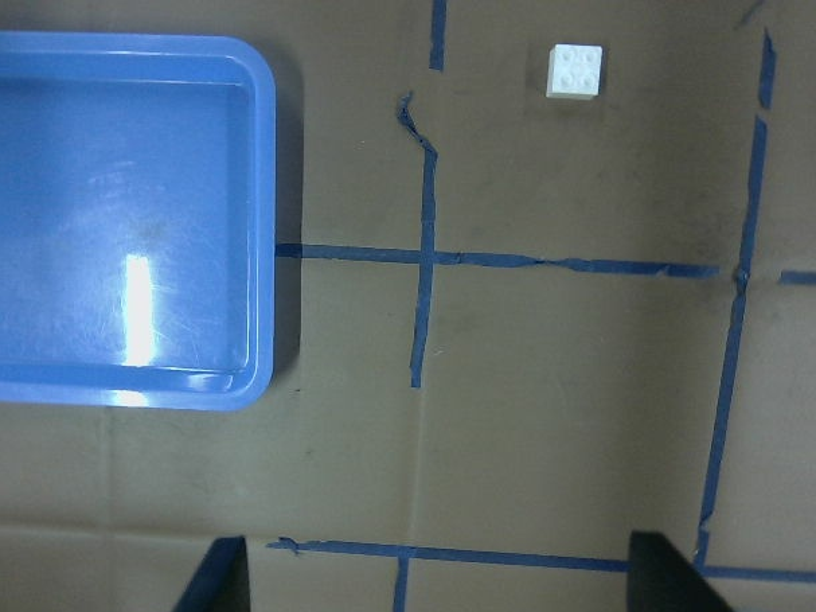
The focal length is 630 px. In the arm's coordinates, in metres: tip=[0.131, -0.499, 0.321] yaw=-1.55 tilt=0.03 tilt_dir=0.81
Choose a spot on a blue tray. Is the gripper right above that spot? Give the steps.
Blue tray: at (114, 154)
Going straight down, the gripper lands at: (415, 360)
Error right in the picture ≈ -0.222 m
Error up in the picture ≈ 0.161 m
Picture right, in the arm's axes = (cos(yaw), sin(yaw)) = (cos(-1.55), sin(-1.55)) = (0.021, -1.000)
Picture up, in the arm's axes = (-sin(yaw), cos(yaw)) = (1.000, 0.021)
Move = error right * picture right + error up * picture up = -0.222 * (0.021, -1.000) + 0.161 * (1.000, 0.021) = (0.156, 0.225) m
Goal = tip + move = (0.131, -0.499) + (0.156, 0.225) = (0.287, -0.274) m
Length of the move = sqrt(0.156^2 + 0.225^2) = 0.274 m
Lined up (within 0.02 m)? 0.274 >= 0.02, so no
